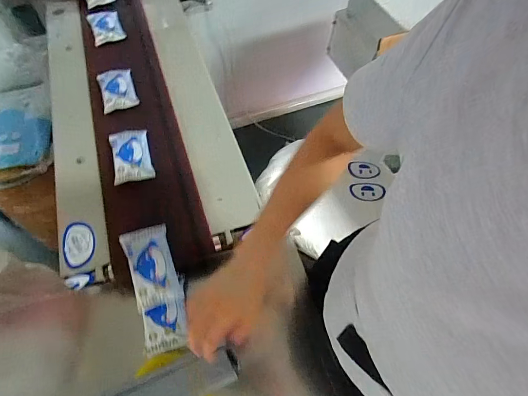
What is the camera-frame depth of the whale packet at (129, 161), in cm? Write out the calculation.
Opposite edges: (126, 130), (136, 182)
True size across the view ≈ 11.9 cm
Size in pixels = √((136 − 126)² + (182 − 130)²) = 53 px
Focal length ≈ 330 px
Distance = focal length × true size ÷ size in pixels = 330 × 11.9 ÷ 53 = 74.1 cm
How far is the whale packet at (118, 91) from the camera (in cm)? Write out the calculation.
Opposite edges: (112, 70), (122, 110)
True size across the view ≈ 10.8 cm
Size in pixels = √((122 − 112)² + (110 − 70)²) = 41 px
Distance = focal length × true size ÷ size in pixels = 330 × 10.8 ÷ 41 = 86.9 cm
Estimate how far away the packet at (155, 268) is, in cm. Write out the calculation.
Opposite edges: (140, 228), (162, 303)
True size across the view ≈ 14.7 cm
Size in pixels = √((162 − 140)² + (303 − 228)²) = 78 px
Distance = focal length × true size ÷ size in pixels = 330 × 14.7 ÷ 78 = 62.2 cm
